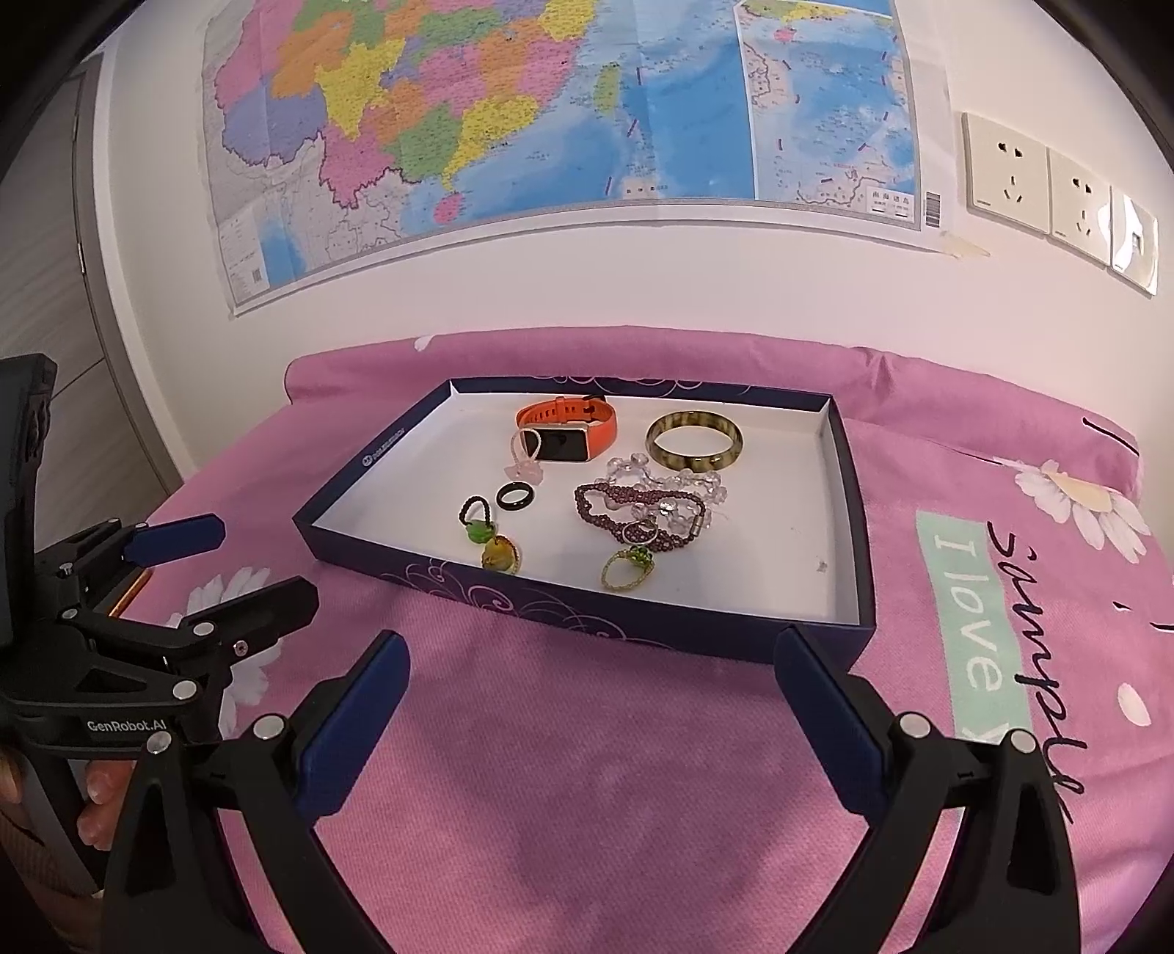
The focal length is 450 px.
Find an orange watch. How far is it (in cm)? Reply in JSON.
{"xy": [564, 428], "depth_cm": 27.0}
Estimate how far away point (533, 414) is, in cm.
31.0
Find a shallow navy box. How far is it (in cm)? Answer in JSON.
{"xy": [784, 548], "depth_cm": 20.7}
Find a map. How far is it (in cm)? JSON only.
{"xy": [613, 127], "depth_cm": 25.9}
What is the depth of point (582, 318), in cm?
38.0
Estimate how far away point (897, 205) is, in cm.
22.0
